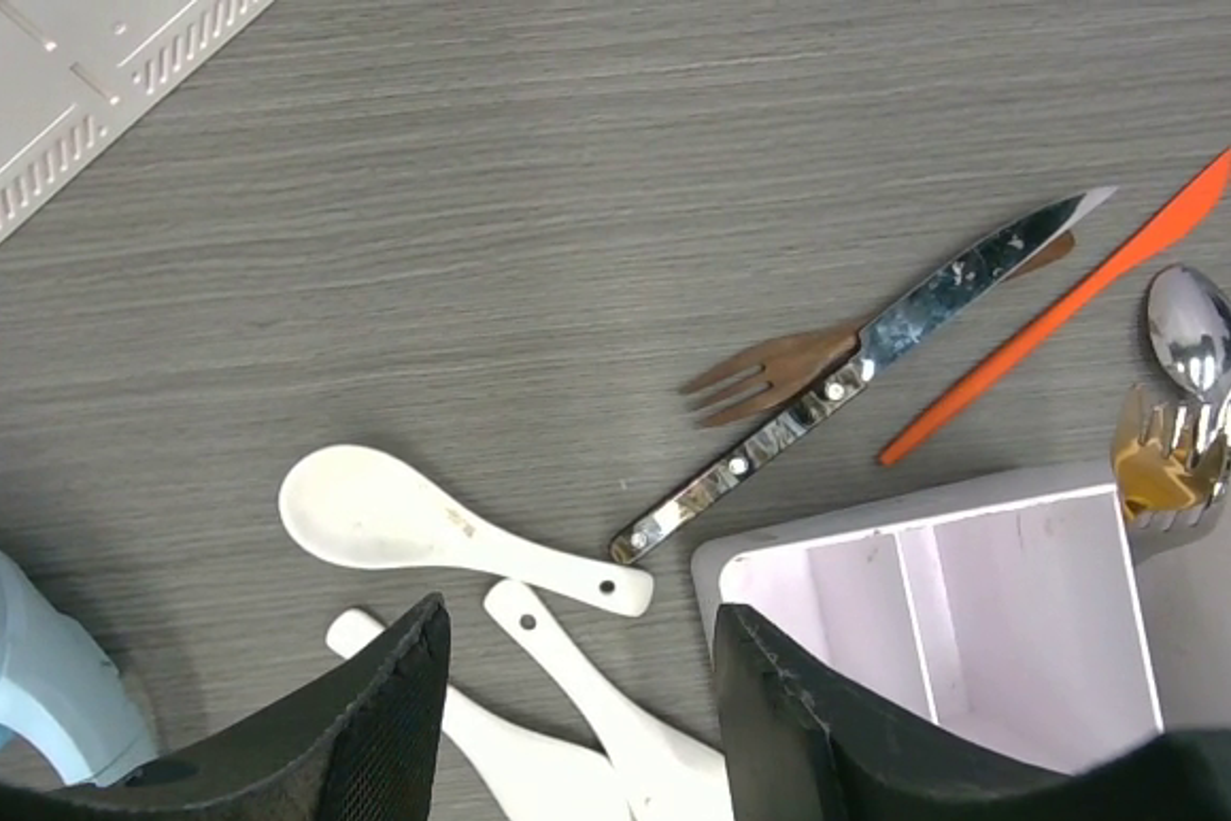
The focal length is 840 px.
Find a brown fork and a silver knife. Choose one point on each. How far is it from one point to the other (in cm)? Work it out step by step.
Brown fork: at (779, 366), depth ≈ 31.6 cm
Silver knife: at (981, 266), depth ≈ 31.1 cm
Offset across the image ≈ 8.4 cm
Depth offset = 31.6 − 31.1 = 0.5 cm
Total distance = √(offset across the image² + depth offset²) = √(8.4² + 0.5²) = 8.4 cm
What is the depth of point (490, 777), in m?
0.308
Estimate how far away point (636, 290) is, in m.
0.316
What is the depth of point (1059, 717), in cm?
26.2
